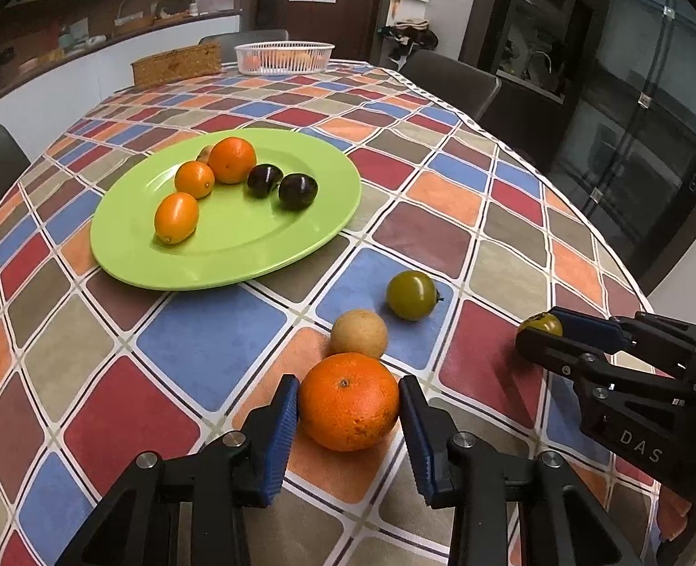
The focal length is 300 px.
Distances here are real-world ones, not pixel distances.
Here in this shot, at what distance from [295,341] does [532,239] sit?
9.44 inches

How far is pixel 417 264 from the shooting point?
8.00 inches

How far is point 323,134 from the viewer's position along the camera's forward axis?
33.4 centimetres

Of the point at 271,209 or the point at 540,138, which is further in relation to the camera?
the point at 540,138

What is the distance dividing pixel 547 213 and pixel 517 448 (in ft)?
0.942

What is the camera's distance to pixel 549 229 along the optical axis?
27.5cm

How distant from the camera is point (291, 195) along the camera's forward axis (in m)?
0.202

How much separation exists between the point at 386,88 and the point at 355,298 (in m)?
0.617

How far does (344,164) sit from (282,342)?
163mm

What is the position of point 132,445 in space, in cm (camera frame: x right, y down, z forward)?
(-10.4, 7.5, 10.2)

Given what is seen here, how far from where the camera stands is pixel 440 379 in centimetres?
14.8

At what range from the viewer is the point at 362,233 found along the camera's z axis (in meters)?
0.216

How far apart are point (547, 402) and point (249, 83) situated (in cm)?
71.1

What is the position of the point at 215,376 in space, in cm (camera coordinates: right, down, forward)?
(-6.5, 4.5, 13.4)

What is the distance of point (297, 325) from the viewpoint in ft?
0.526

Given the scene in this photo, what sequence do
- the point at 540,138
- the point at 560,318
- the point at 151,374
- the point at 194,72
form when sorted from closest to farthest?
the point at 151,374 < the point at 560,318 < the point at 194,72 < the point at 540,138

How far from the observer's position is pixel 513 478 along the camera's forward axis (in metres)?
0.060

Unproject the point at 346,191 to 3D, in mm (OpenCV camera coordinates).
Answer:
(-1, -68, 218)

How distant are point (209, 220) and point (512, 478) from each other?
0.740ft

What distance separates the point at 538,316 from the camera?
153 millimetres

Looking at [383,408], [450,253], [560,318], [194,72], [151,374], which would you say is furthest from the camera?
[194,72]

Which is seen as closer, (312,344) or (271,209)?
(312,344)

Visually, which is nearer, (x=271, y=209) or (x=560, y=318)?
(x=560, y=318)
